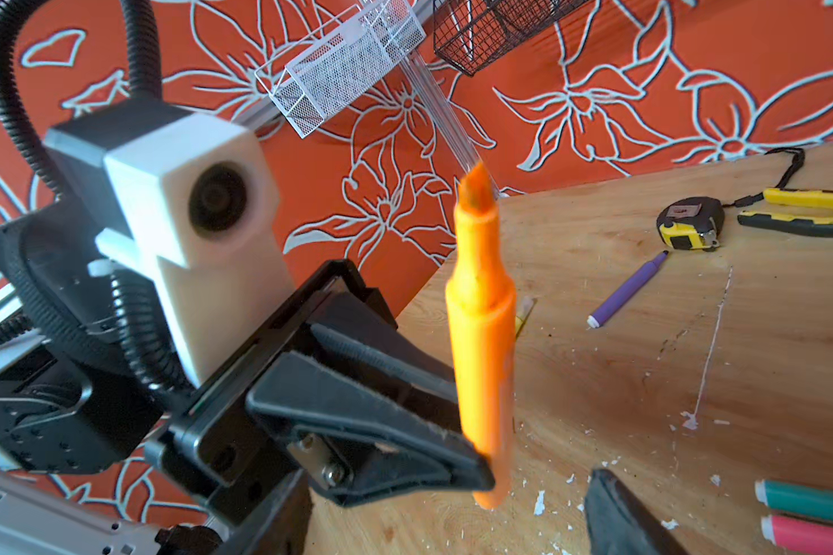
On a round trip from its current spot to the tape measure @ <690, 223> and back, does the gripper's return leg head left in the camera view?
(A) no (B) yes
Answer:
B
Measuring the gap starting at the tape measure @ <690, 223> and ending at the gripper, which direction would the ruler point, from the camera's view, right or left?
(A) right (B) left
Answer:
B
